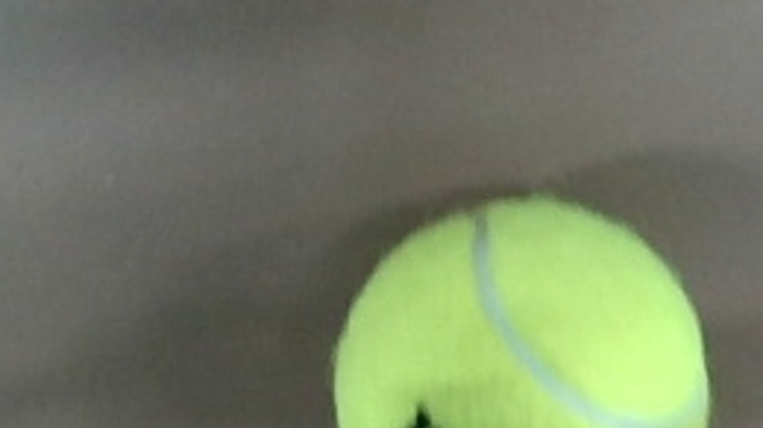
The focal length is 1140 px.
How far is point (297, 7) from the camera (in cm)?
22.1
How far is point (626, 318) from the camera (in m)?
0.20
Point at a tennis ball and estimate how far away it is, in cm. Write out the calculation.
Pixel: (520, 364)
Opposite edges: (338, 422), (702, 361)
Size in the image = √((702 - 338)² + (422 - 361)²) = 369 px
Real size ≈ 6.6 cm
Depth = focal length · real size / size in the image = 1140 · 6.6 / 369 = 20.4 cm
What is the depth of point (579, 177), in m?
0.23
